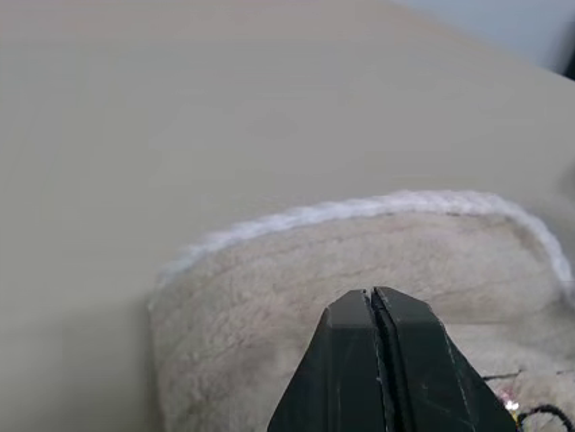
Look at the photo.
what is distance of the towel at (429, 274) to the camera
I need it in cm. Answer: Roughly 16.2 cm.
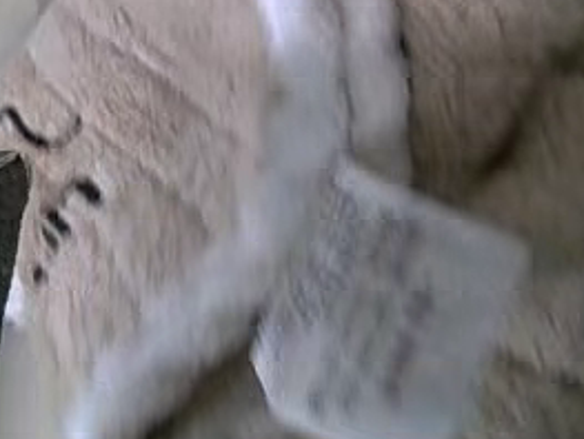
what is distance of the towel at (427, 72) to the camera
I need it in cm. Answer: Roughly 8.7 cm.
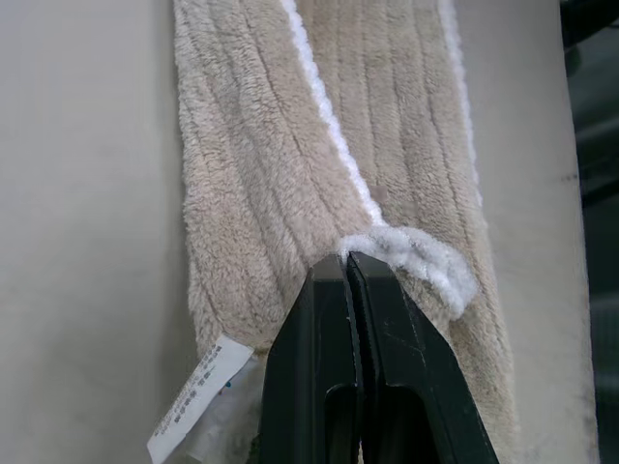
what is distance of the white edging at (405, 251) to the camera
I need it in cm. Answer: Roughly 10.2 cm.
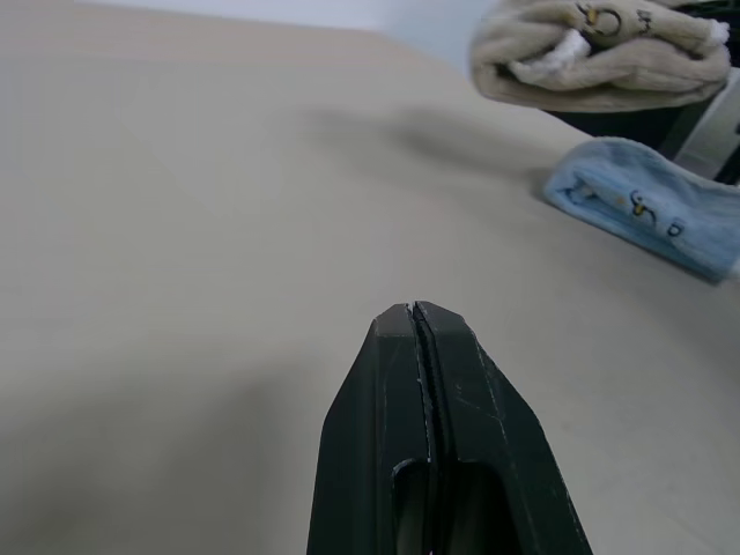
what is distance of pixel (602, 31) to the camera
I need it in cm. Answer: Roughly 25.4 cm.
